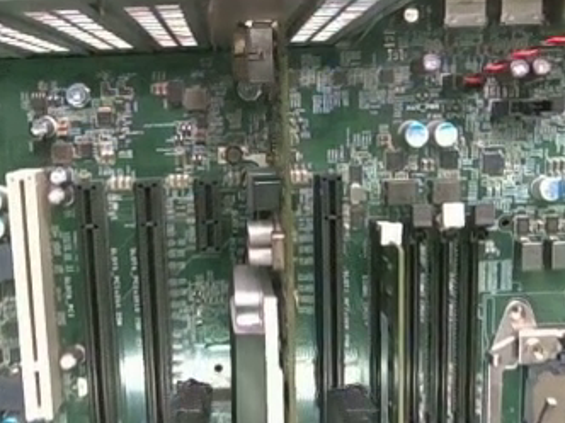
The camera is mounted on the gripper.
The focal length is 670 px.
The distance from the motherboard located at (x=400, y=211) to point (x=429, y=301) is 3.4 cm.
The camera is separated from the motherboard located at (x=400, y=211) by 23.8 cm.
The distance from the camera to point (x=490, y=153) is 23.7 cm.
Point (x=490, y=153) and point (x=121, y=138) are 12.8 cm apart.
